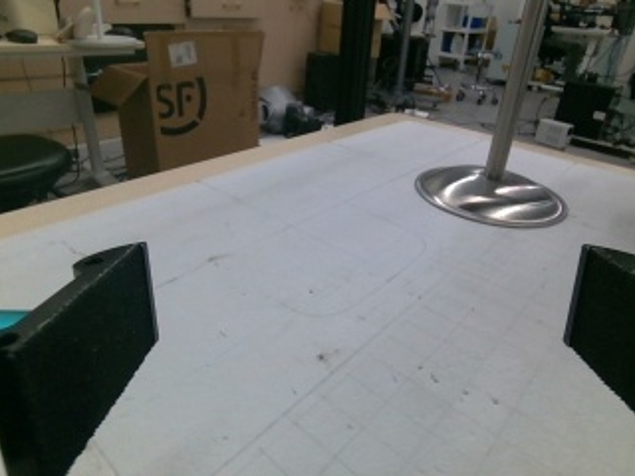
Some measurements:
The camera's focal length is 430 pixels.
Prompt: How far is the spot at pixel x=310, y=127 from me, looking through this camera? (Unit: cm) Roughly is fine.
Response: 249 cm from the camera.

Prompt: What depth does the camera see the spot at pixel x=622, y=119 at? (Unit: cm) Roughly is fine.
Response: About 285 cm.

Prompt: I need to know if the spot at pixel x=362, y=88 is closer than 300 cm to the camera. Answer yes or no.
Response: yes

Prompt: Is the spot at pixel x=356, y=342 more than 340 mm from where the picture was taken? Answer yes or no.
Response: no

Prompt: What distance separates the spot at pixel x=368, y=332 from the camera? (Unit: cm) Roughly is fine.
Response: Looks like 25 cm.

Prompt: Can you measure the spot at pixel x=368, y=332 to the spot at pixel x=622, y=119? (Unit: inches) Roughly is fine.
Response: About 133 in.

